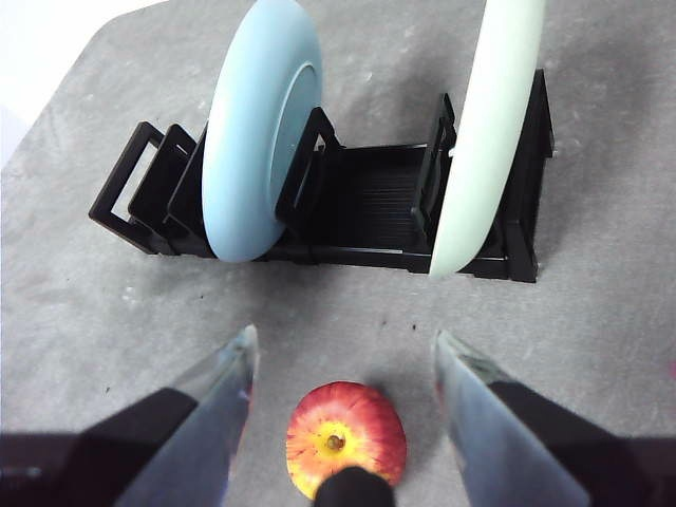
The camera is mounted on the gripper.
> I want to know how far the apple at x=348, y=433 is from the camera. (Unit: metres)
0.273 m
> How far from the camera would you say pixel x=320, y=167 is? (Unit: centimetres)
43.5 cm
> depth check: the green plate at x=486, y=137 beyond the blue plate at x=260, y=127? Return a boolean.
false
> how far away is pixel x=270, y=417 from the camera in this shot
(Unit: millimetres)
366 mm
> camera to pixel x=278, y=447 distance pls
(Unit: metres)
0.352 m
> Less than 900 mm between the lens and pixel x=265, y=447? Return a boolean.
true
